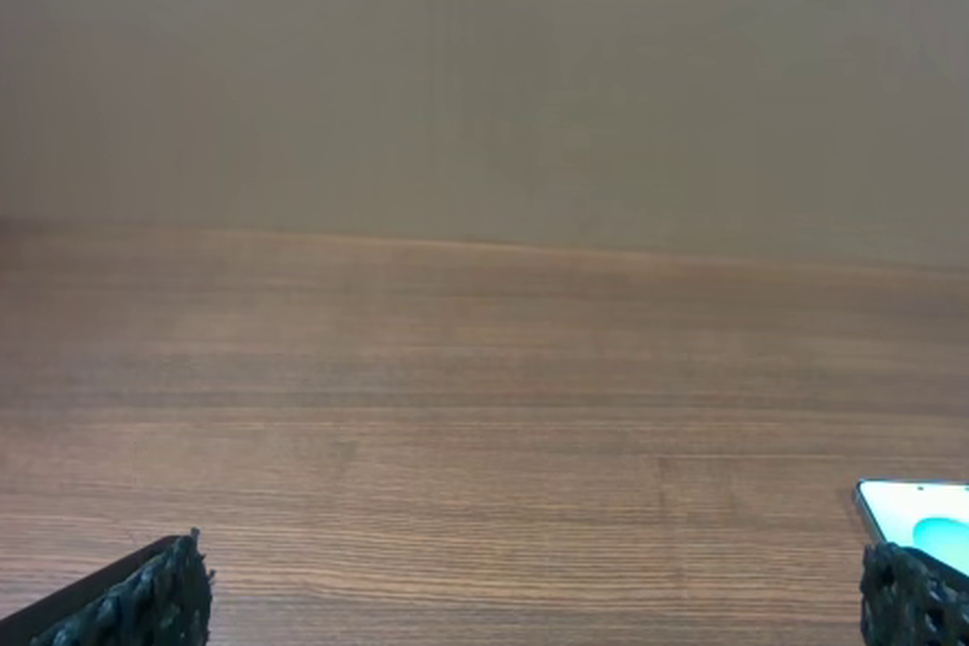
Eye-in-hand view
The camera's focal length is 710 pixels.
the phone at <941, 519> forward separation from the fingertips along the approach axis: 20.1 centimetres
lateral correction for the phone at <941, 519>: right
